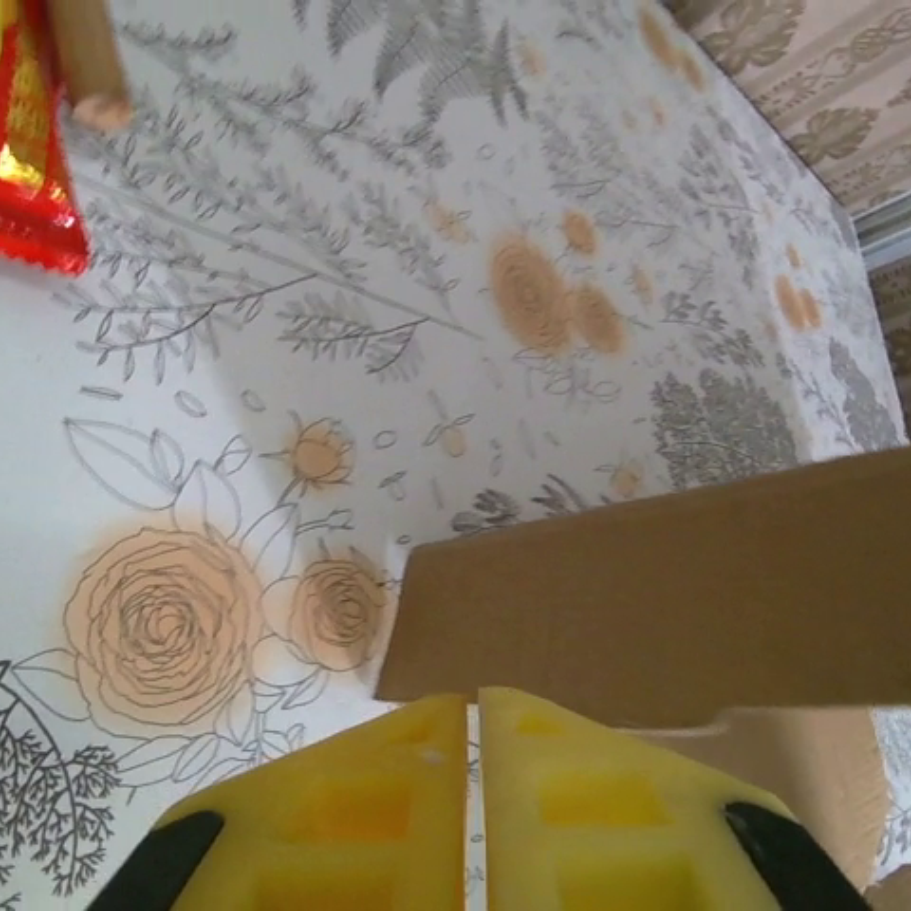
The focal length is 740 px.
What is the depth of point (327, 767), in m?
0.072
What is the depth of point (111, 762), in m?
0.133
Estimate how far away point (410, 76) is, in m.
0.253
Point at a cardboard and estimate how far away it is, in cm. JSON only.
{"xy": [883, 577], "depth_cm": 10.8}
